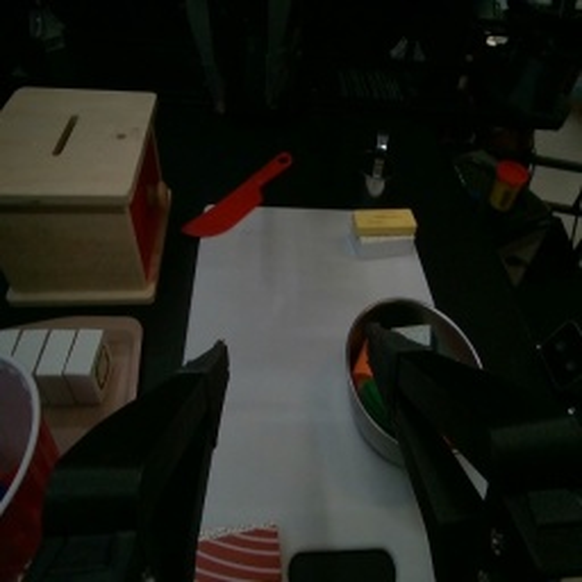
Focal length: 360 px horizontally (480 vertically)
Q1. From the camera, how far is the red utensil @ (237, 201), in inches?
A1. 18.5 inches.

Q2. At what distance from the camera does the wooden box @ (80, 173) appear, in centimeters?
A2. 31.3 centimeters.

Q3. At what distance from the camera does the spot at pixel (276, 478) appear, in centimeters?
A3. 28.6 centimeters.

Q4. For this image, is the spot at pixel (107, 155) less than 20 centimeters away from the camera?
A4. No.

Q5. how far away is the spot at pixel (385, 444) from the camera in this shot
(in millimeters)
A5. 278 millimeters.

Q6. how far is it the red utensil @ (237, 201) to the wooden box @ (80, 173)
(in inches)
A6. 7.8 inches.

